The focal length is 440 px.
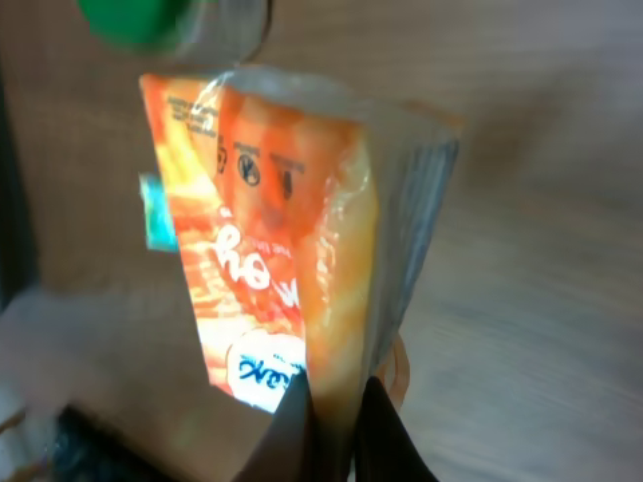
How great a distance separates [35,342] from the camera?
1.819 ft

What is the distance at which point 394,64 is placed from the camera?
242 mm

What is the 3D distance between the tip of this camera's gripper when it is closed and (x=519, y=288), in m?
0.177

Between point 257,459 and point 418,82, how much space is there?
222mm

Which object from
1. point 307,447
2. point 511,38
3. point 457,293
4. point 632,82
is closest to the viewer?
point 307,447

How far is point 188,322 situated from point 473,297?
0.253 metres

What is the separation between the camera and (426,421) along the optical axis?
11.42 inches

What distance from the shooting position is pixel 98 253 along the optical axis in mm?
437

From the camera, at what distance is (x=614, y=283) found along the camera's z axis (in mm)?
212

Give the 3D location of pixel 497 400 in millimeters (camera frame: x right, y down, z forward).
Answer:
(108, 98, 260)

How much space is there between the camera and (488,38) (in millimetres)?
214

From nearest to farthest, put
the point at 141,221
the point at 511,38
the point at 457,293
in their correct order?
the point at 511,38 → the point at 457,293 → the point at 141,221

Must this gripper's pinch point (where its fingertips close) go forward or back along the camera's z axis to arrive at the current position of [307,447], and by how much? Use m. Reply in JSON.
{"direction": "back", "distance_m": 0.026}

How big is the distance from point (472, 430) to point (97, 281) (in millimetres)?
378

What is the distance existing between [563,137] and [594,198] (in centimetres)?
3.4

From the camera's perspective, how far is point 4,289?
463 millimetres

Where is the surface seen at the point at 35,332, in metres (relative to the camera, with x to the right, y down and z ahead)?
(-0.351, 0.113, 0.548)

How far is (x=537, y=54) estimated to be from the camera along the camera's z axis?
0.205 metres

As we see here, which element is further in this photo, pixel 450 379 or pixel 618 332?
pixel 450 379

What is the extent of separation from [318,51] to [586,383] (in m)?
0.246

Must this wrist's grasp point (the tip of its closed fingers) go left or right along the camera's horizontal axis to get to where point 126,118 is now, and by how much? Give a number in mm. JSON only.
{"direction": "left", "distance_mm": 166}

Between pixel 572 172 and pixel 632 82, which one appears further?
pixel 572 172

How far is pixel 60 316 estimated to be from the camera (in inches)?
19.91

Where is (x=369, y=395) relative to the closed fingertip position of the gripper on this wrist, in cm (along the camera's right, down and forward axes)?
(0.4, -0.6, -1.5)

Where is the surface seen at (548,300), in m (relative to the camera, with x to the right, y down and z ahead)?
(0.124, 0.033, 0.230)

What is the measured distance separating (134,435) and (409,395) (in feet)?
1.149
